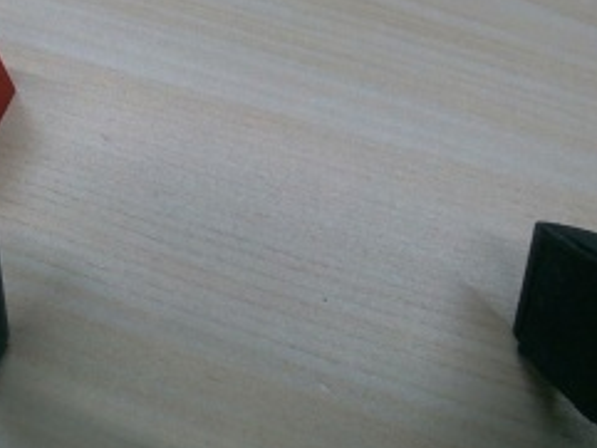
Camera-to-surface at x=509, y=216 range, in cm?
11.7 centimeters
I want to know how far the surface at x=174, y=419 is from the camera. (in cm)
9.0 centimeters
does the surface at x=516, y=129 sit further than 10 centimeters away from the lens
yes
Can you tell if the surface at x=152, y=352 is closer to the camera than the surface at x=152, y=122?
yes
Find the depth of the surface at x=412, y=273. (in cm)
10.9 centimeters
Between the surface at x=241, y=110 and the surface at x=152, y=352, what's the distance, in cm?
5.6 centimeters
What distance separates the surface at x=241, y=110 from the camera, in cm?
11.9 centimeters
